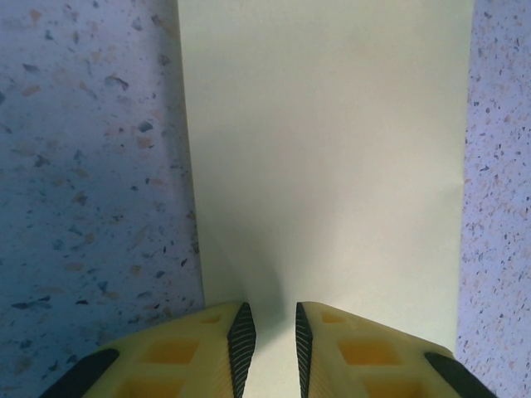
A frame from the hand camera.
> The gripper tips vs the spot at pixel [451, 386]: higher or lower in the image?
Higher.
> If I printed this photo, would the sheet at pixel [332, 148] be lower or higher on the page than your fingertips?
Higher.
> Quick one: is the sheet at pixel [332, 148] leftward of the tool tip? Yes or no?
No.
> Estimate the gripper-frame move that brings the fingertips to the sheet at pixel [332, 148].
Right 0.7 inches, then up 1.7 inches, then forward 1.0 inches.
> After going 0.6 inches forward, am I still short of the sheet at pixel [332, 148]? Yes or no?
Yes.
